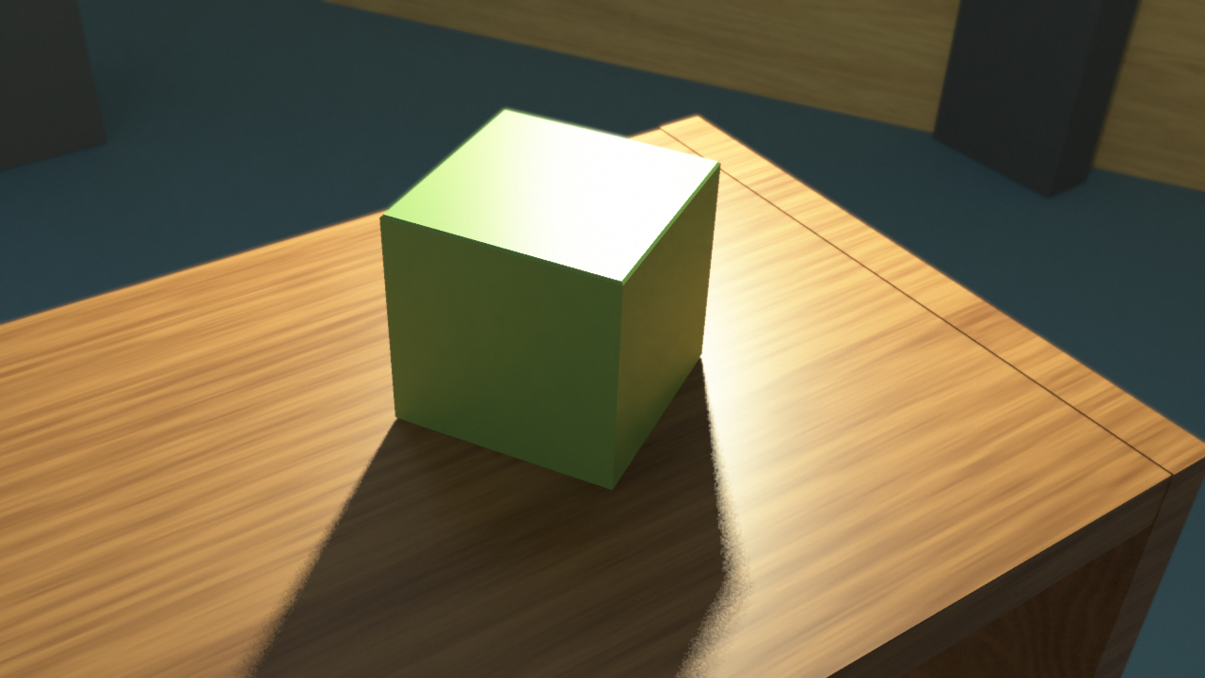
Am I right that the surface at (818,261) is closer to the camera than the block near (549,292), or not? (Y/N)
Answer:
N
Am I right that the surface at (910,328) is closer to the camera than the surface at (176,117), or not? (Y/N)
Answer:
Y
Am I right that the surface at (868,235) is closer to the camera than the surface at (281,114), or not? (Y/N)
Answer:
Y
